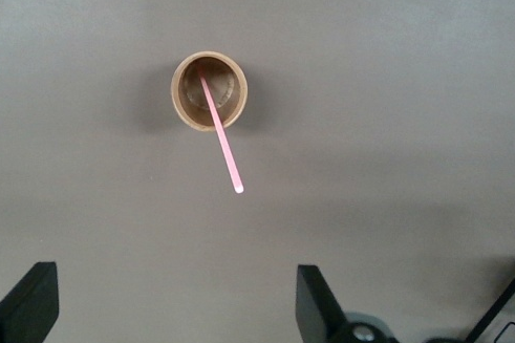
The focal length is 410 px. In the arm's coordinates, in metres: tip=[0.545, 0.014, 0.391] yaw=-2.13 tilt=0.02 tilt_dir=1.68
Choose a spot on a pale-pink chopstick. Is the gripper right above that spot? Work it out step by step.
Pale-pink chopstick: pixel (234, 175)
Going straight down, the gripper lands at: (202, 132)
Error right in the image ≈ 0.033 m
Error up in the image ≈ -0.011 m
Image right, in the arm's axes = (cos(yaw), sin(yaw)) = (cos(-2.13), sin(-2.13)) = (-0.531, -0.848)
Image up, in the arm's axes = (-sin(yaw), cos(yaw)) = (0.848, -0.531)
Move = error right × image right + error up × image up = 0.033 × (-0.531, -0.848) + (-0.011) × (0.848, -0.531) = (-0.027, -0.022) m
New position = tip + move = (0.545, 0.014) + (-0.027, -0.022) = (0.518, -0.008) m
Distance to move = √((-0.027)² + (-0.022)²) = 0.035 m
Lined up (within 0.02 m)? 0.035 ≥ 0.02, so no
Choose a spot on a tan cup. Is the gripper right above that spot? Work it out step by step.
Tan cup: pixel (228, 84)
Going straight down, the gripper lands at: (202, 132)
Error right in the image ≈ 0.035 m
Error up in the image ≈ 0.066 m
Image right, in the arm's axes = (cos(yaw), sin(yaw)) = (cos(-2.13), sin(-2.13)) = (-0.531, -0.848)
Image up, in the arm's axes = (-sin(yaw), cos(yaw)) = (0.848, -0.531)
Move = error right × image right + error up × image up = 0.035 × (-0.531, -0.848) + 0.066 × (0.848, -0.531) = (0.037, -0.065) m
New position = tip + move = (0.545, 0.014) + (0.037, -0.065) = (0.582, -0.051) m
Distance to move = √(0.037² + (-0.065)²) = 0.075 m
Lined up (within 0.02 m)? 0.075 ≥ 0.02, so no
